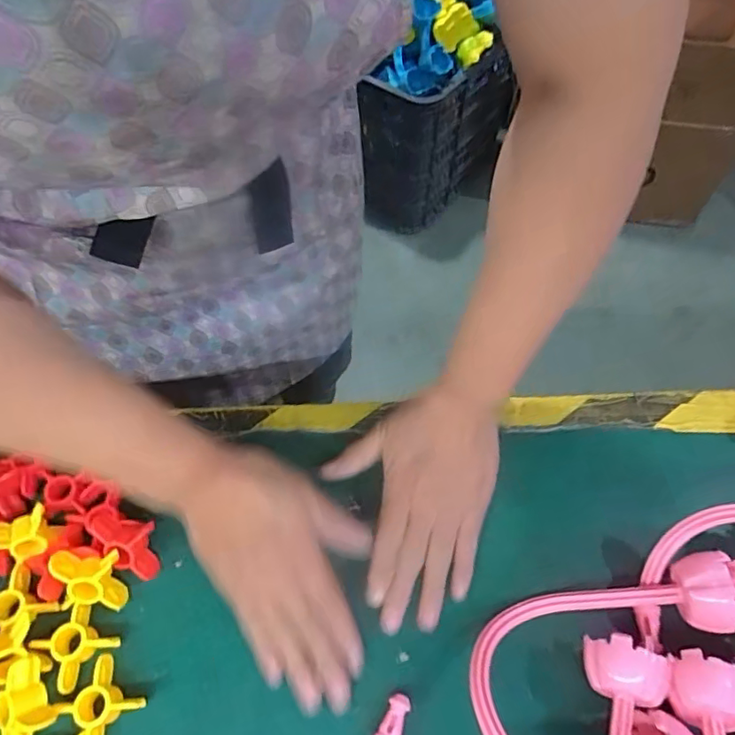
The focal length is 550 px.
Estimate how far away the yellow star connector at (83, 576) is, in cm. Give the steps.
Edges: (50, 557), (126, 603)
True size: about 6.3 cm
Apparent size = sqrt((126 - 50)^2 + (603 - 557)^2) = 89 px
Depth = focal length * true size / apparent size = 550 * 6.3 / 89 = 38.9 cm
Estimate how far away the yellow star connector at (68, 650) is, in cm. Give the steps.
Edges: (56, 687), (119, 640)
True size: about 5.4 cm
Apparent size = sqrt((119 - 56)^2 + (687 - 640)^2) = 79 px
Depth = focal length * true size / apparent size = 550 * 5.4 / 79 = 37.6 cm
